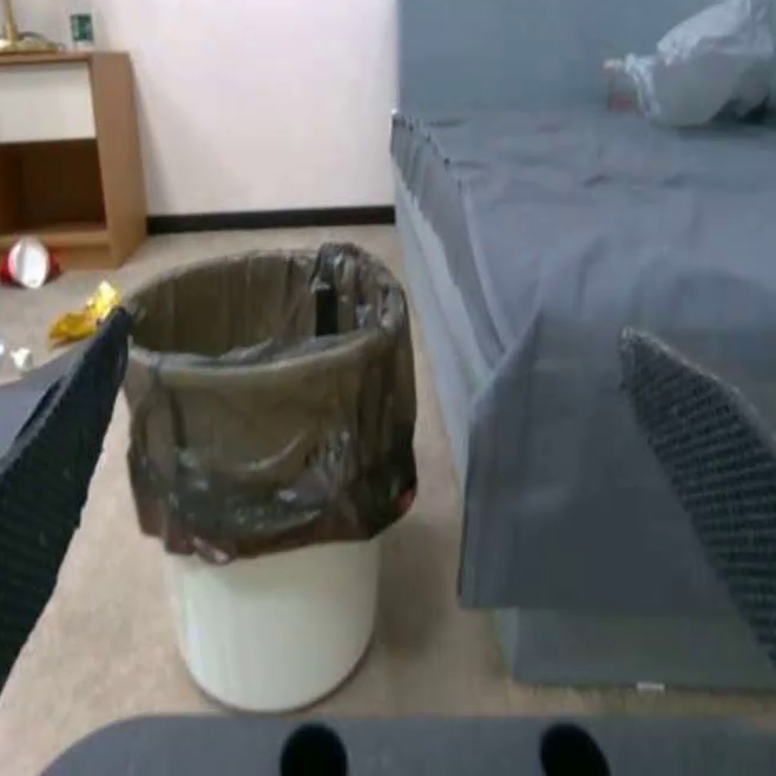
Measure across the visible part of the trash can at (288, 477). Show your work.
Physical size ≈ 23.0 cm
Endpoints: (132, 488), (414, 470)
Size in the image = √((414 − 132)² + (488 − 470)²) = 283 px
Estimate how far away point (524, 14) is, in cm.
148.1
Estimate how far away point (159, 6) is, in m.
1.602
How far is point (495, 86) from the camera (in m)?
1.526
